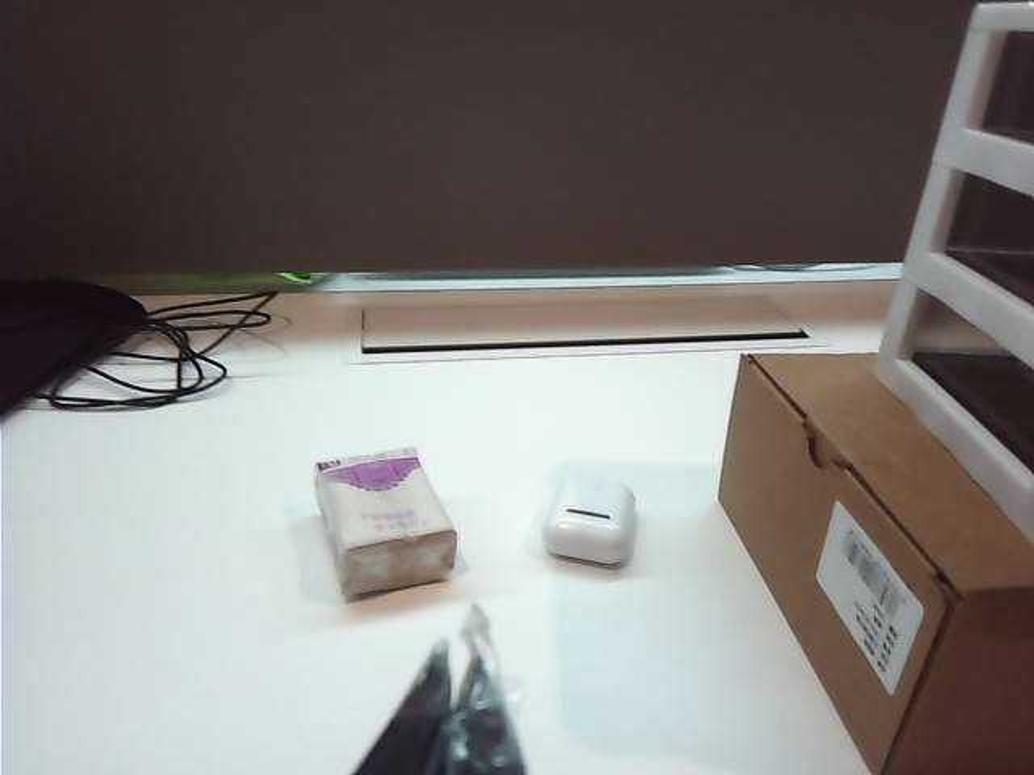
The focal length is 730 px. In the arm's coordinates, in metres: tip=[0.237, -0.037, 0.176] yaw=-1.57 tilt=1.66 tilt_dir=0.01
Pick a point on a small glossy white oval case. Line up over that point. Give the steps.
Small glossy white oval case: pixel (590, 517)
Where the gripper would land: below the picture
Gap right in the picture ≈ 0.037 m
Gap up in the picture ≈ 0.223 m
Picture right, in the arm's axes = (cos(yaw), sin(yaw)) = (cos(-1.57), sin(-1.57)) = (0.001, -1.000)
Picture up, in the arm's axes = (-sin(yaw), cos(yaw)) = (1.000, 0.001)
Move = gap right × picture right + gap up × picture up = 0.037 × (0.001, -1.000) + 0.223 × (1.000, 0.001) = (0.223, -0.037) m
Target = tip + move = (0.237, -0.037) + (0.223, -0.037) = (0.460, -0.074) m
Distance to move = √(0.223² + (-0.037)²) = 0.226 m
Lined up before the move (within 0.02 m)? 0.226 ≥ 0.02, so no
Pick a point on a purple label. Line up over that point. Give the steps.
Purple label: pixel (383, 520)
Where the gripper would land: below the picture
Gap right in the picture ≈ -0.058 m
Gap up in the picture ≈ 0.210 m
Picture right, in the arm's axes = (cos(yaw), sin(yaw)) = (cos(-1.57), sin(-1.57)) = (0.001, -1.000)
Picture up, in the arm's axes = (-sin(yaw), cos(yaw)) = (1.000, 0.001)
Move = gap right × picture right + gap up × picture up = -0.058 × (0.001, -1.000) + 0.210 × (1.000, 0.001) = (0.210, 0.058) m
Target = tip + move = (0.237, -0.037) + (0.210, 0.058) = (0.447, 0.021) m
Distance to move = √(0.210² + 0.058²) = 0.218 m
Lined up before the move (within 0.02 m)? 0.218 ≥ 0.02, so no
